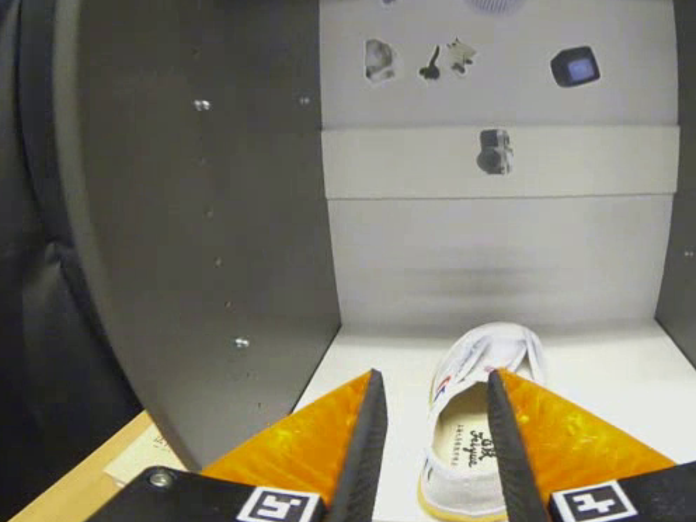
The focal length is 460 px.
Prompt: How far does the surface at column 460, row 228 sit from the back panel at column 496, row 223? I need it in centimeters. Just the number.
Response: 3.5

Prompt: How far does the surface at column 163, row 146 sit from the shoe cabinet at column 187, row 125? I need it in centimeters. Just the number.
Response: 2.4

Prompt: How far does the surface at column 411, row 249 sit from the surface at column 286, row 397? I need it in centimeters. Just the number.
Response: 20.7

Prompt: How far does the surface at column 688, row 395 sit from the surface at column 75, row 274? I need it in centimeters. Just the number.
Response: 105.8

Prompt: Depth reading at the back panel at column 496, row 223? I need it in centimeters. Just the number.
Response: 42.6

